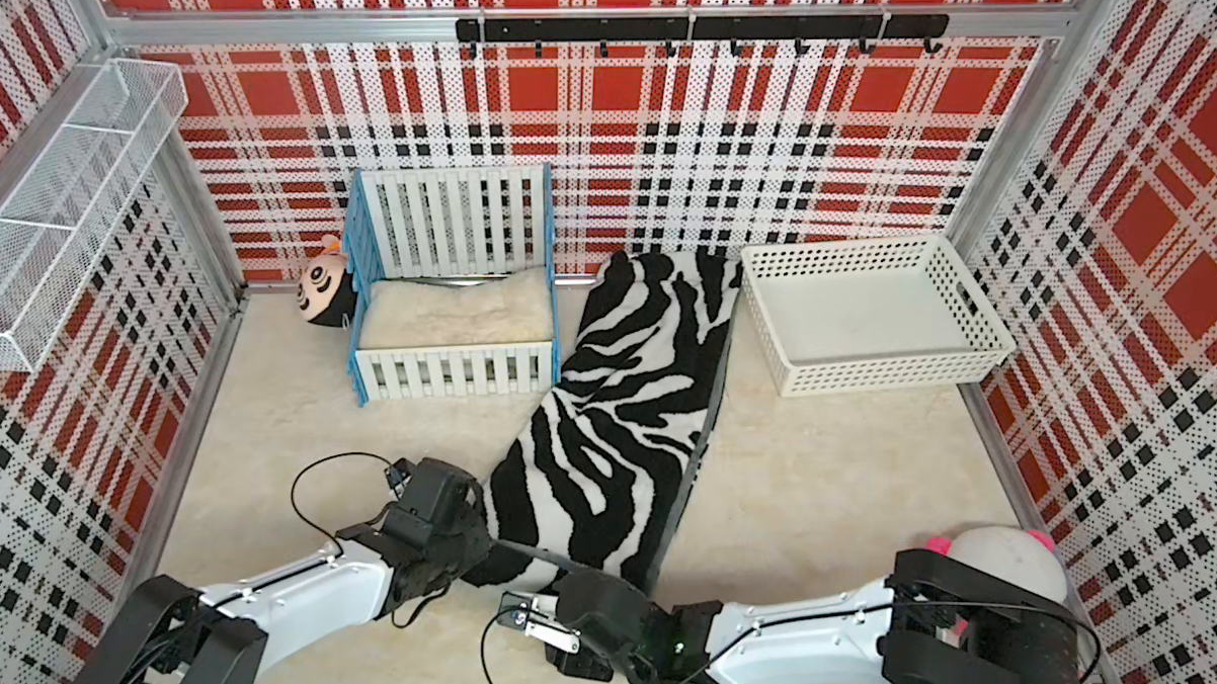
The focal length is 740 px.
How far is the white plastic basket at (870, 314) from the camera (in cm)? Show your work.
True size ≈ 36.5 cm
Endpoints: (750, 322), (990, 306)
Size in pixels = sqrt((990 - 750)^2 + (322 - 306)^2) = 241 px
Depth = focal length * true size / size in pixels = 740 * 36.5 / 241 = 112.1 cm
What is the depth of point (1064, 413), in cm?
97.4
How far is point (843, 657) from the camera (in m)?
0.505
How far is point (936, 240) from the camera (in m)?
1.198
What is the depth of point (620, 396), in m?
1.067
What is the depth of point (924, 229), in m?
1.190
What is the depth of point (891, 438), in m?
1.049
